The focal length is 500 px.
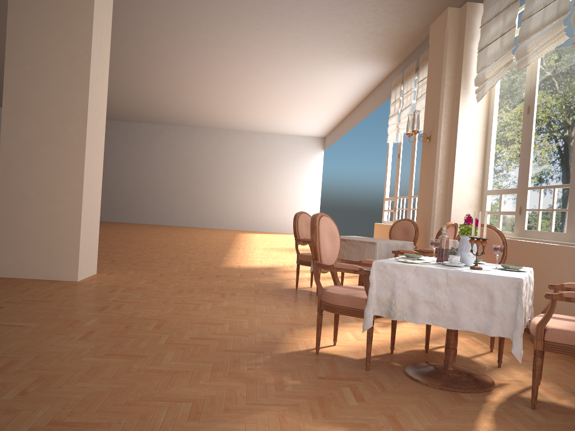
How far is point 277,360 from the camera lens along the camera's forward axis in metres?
3.07

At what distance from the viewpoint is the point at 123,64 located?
1136 centimetres

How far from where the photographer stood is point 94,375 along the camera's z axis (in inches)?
102

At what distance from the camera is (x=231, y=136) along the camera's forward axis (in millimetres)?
20005

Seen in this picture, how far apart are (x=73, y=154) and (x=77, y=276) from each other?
4.36 feet

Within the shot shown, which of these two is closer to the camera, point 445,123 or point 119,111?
point 445,123

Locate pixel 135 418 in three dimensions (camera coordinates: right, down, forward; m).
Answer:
(-0.65, 0.84, 2.12)

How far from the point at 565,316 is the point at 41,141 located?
512 centimetres

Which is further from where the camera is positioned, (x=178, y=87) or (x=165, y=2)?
(x=178, y=87)

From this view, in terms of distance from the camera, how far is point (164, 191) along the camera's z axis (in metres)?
19.9

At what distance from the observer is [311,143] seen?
20229 mm

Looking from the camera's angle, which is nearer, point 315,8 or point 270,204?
point 315,8

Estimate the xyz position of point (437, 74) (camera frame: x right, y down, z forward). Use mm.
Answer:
(1829, -1793, 6063)

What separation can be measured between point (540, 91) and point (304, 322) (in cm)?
313

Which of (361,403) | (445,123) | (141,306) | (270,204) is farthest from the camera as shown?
(270,204)

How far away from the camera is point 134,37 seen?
9.45m

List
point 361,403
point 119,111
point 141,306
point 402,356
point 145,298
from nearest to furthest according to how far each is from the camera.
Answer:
1. point 361,403
2. point 402,356
3. point 141,306
4. point 145,298
5. point 119,111

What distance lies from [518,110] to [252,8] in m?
4.43

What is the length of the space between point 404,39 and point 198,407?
7.79 metres

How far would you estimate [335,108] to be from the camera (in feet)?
47.8

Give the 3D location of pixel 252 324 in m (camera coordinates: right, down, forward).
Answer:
(-0.28, 0.82, 4.00)

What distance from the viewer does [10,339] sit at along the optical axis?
3.14 metres

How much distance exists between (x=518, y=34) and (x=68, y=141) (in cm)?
471
